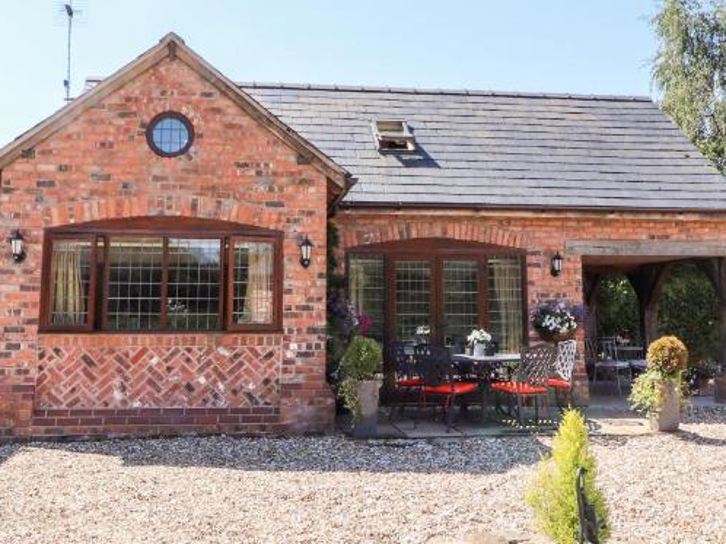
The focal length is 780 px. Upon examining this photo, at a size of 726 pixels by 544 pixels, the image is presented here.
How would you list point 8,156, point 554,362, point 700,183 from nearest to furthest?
point 8,156 < point 554,362 < point 700,183

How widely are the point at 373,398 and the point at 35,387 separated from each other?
4.31 m

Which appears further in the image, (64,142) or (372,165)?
(372,165)

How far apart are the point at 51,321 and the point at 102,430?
1543mm

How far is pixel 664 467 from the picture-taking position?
860 cm

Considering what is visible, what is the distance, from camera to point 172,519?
256 inches

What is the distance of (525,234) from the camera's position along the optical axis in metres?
13.2

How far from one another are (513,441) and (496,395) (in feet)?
7.43

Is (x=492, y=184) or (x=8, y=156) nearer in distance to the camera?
(x=8, y=156)

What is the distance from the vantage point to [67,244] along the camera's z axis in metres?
10.1

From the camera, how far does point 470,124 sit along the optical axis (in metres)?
15.5

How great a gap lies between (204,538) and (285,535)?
0.60 meters

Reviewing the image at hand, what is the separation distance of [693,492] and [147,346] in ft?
21.5

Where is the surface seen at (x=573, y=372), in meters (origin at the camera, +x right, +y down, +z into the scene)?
(3.48, 1.64, 13.09)

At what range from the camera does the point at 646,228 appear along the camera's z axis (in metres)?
13.7

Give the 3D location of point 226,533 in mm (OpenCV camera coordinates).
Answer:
(-1050, 1985, 6133)

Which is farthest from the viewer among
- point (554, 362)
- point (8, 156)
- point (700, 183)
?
point (700, 183)

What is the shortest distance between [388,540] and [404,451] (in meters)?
3.51

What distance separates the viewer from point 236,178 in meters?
10.4

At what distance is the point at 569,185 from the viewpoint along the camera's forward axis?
1375cm

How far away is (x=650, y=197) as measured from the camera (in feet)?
45.2

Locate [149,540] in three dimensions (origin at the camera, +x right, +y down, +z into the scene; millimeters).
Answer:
(-1594, 1981, 5951)

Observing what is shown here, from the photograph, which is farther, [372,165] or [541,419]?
[372,165]
